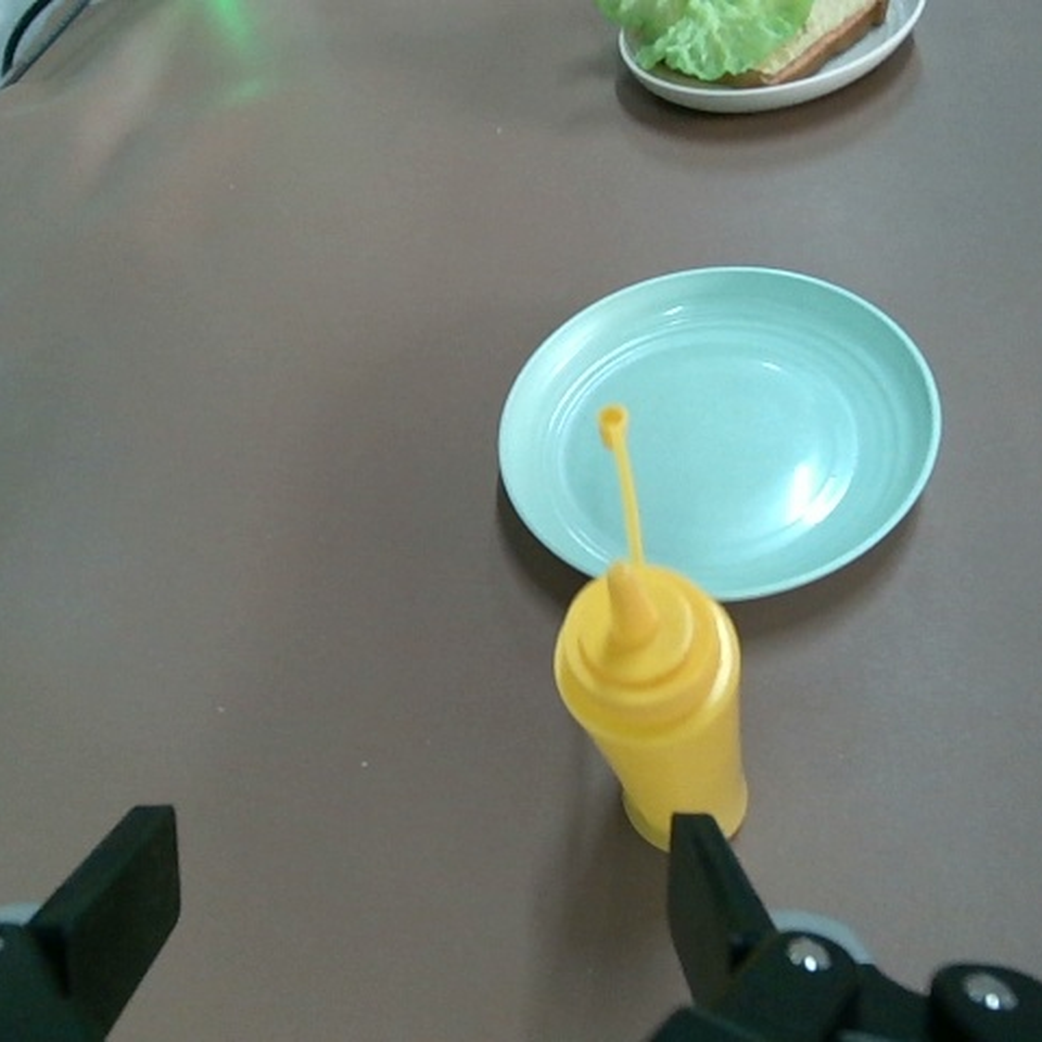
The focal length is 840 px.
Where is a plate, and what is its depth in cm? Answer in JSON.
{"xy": [782, 435], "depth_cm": 39.9}
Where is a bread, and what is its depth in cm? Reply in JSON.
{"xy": [821, 37], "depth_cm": 54.3}
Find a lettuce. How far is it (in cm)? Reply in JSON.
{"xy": [702, 37], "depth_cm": 54.9}
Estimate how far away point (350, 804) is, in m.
0.359
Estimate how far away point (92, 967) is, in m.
0.117
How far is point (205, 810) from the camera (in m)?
0.374
